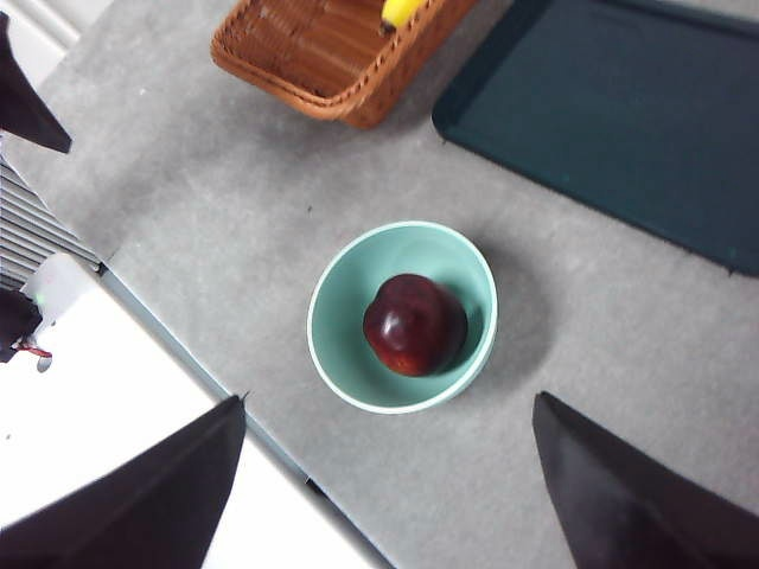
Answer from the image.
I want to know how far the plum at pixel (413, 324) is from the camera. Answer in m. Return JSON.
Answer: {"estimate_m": 0.306}
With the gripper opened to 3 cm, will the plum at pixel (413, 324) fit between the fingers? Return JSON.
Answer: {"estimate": false}
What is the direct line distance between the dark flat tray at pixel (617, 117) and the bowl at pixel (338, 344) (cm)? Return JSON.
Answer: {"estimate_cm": 24.3}
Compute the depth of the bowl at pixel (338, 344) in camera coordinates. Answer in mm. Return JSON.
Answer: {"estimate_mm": 348}
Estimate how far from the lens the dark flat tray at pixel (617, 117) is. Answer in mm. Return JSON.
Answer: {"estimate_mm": 366}
